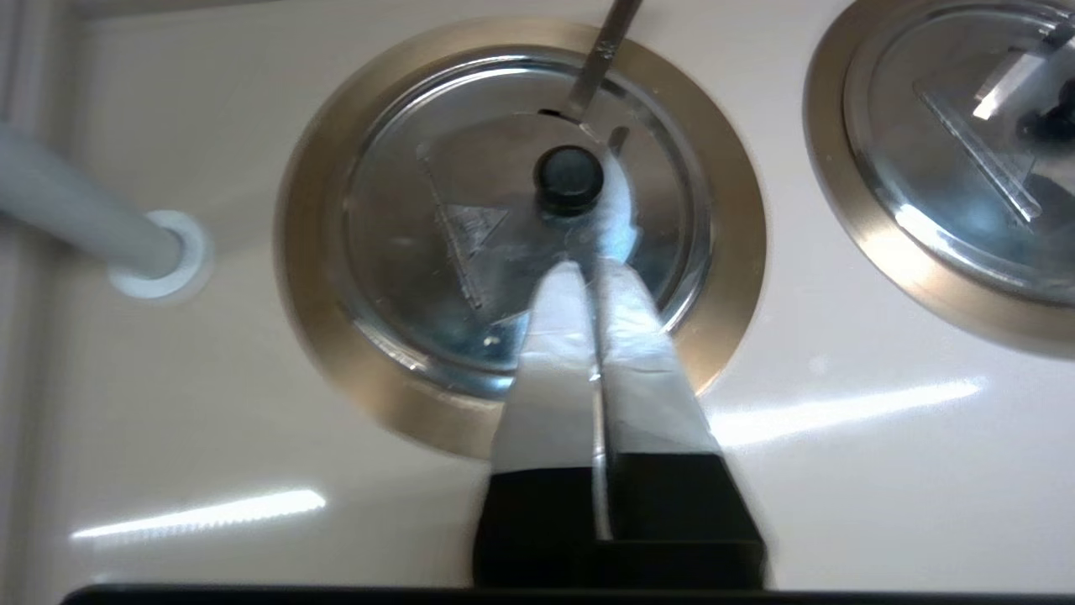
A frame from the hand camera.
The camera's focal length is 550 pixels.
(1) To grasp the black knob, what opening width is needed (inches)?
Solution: 1.7
